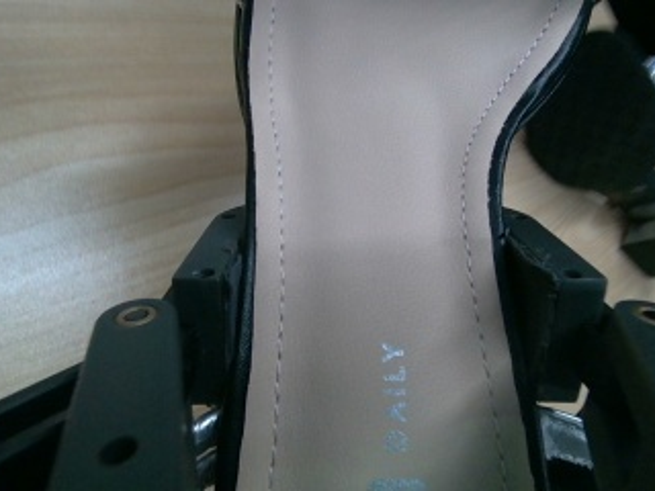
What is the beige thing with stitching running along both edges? It is the insole of a shoe.
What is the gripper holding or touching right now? A shoe with a beige insole
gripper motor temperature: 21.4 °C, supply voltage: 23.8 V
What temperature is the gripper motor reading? 21.4 °C
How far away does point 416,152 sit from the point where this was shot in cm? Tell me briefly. 9.6 cm.
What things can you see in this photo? A shoe, black gripper fingers, a wooden surface
